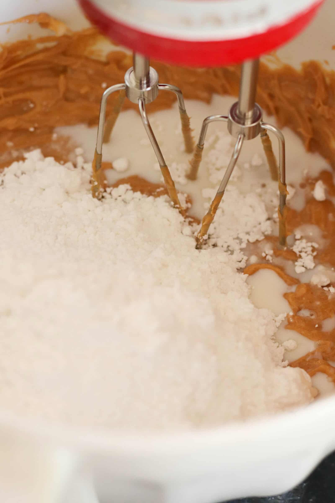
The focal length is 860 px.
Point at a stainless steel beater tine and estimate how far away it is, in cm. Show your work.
Location: (281, 182)
Opposite edges: (276, 127), (285, 245)
Size in the image = √((285 − 276)² + (245 − 127)²) = 118 px
Actual size ≈ 5.8 cm
Distance from the camera = focal length × actual size ÷ size in the image = 860 × 5.8 ÷ 118 = 42.3 cm
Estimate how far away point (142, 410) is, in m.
0.35
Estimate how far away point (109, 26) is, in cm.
31.6
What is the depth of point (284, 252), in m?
0.44
